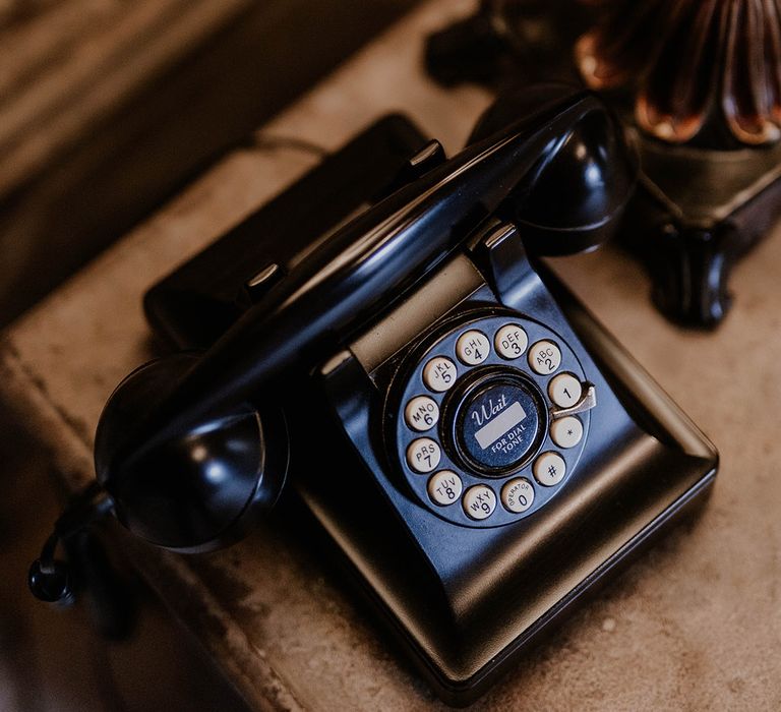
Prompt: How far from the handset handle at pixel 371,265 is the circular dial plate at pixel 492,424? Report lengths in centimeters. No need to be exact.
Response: It's about 9cm.

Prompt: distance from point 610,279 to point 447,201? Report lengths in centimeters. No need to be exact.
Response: Estimated: 19cm.

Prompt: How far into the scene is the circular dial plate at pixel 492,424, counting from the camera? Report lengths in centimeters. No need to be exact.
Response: Looks like 52cm.

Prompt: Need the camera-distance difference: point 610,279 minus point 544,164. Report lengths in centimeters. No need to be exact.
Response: Around 13cm deeper.

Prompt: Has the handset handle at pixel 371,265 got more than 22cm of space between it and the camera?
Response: Yes

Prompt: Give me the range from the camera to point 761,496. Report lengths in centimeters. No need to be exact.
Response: Depth: 59cm.

